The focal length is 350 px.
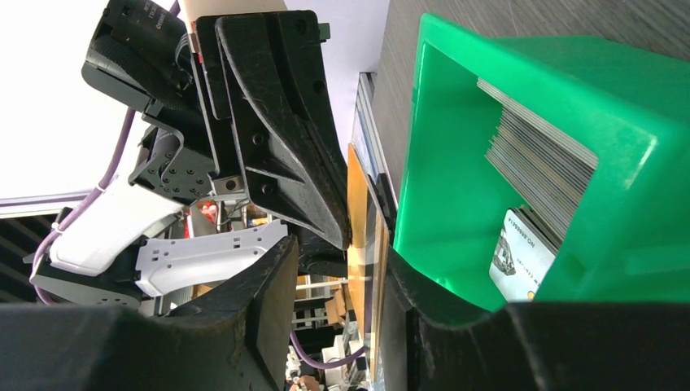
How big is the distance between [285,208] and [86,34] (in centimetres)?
50.0

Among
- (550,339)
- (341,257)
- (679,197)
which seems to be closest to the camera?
(550,339)

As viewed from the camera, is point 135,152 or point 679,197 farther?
point 135,152

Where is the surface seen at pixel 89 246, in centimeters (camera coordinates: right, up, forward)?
(-26.2, -4.8, 36.2)

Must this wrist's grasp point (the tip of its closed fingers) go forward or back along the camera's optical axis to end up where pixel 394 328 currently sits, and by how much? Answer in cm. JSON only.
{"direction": "back", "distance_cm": 7.1}

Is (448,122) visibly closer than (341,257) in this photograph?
Yes

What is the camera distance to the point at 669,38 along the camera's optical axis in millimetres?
125

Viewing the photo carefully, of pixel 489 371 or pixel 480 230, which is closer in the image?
pixel 489 371

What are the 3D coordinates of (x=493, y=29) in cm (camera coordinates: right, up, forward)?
(9.9, 11.1, 22.8)

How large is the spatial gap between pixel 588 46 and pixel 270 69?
5.27 inches

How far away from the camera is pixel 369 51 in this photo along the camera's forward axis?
595mm

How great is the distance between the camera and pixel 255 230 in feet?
1.540

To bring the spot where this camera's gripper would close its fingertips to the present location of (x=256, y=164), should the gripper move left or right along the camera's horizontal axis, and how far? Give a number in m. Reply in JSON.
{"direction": "left", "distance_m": 0.043}

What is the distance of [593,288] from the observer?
75 mm

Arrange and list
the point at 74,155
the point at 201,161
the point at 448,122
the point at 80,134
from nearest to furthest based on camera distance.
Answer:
1. the point at 448,122
2. the point at 201,161
3. the point at 80,134
4. the point at 74,155

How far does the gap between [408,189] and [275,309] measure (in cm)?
12.0

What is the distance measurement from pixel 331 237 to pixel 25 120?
69.5 centimetres

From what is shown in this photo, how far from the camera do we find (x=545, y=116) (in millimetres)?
82

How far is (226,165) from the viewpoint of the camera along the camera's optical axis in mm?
207

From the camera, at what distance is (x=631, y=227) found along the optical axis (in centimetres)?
6.6

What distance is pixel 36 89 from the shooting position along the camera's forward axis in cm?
54.6

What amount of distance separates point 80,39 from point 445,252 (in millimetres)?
575

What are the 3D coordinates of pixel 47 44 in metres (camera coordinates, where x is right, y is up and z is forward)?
(-0.414, 0.219, 0.492)

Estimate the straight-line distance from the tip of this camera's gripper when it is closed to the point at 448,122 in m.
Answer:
0.080

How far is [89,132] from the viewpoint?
2.076ft

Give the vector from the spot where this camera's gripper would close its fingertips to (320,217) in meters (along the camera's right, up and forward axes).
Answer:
(-0.006, 0.010, 0.017)

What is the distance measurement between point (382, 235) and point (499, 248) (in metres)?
0.126
